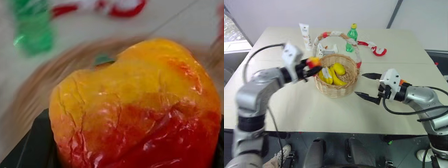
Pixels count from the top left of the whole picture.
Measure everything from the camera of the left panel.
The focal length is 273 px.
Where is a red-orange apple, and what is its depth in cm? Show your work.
Location: (136, 146)
Endpoints: (57, 147), (215, 147)
Span in pixels = 215 - 57 = 158 px
True span ≈ 4.0 cm
Distance from the camera = focal length · true span / span in pixels = 273 · 4.0 / 158 = 6.9 cm
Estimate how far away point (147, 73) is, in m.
0.07
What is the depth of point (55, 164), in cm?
7.0
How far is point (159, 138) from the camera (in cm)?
6.3
